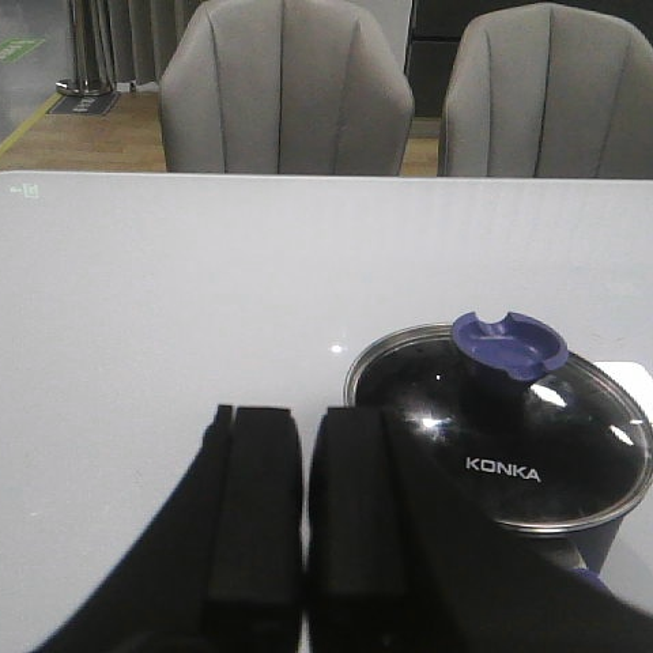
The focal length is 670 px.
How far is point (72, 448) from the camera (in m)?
0.466
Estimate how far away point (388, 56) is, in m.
1.270
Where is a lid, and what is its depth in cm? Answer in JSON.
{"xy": [555, 456], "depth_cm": 34.1}
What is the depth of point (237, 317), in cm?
61.3
